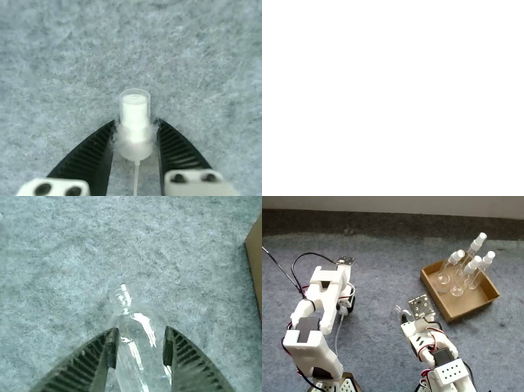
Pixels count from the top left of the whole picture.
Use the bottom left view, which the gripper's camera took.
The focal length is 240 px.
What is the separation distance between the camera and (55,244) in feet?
0.670

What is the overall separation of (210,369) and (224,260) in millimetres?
129

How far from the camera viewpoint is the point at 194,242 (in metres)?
0.208

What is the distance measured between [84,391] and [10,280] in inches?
5.30

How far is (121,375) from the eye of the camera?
6.44 inches

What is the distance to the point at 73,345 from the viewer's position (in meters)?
0.171

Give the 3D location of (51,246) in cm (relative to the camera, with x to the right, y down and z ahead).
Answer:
(-6.5, -3.9, 20.3)

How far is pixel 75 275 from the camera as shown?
0.193 metres

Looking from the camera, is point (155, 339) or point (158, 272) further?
point (158, 272)

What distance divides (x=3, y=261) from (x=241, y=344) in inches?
7.50

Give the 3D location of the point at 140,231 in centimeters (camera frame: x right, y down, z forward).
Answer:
(0.8, -5.4, 21.2)

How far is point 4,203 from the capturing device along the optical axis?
0.221 metres

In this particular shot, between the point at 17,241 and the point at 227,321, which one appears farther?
the point at 17,241

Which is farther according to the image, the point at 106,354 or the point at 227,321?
the point at 227,321

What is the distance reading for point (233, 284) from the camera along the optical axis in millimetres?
193

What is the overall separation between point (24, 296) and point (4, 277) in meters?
0.023

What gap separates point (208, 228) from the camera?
0.215 meters

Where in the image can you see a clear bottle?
(132, 358)
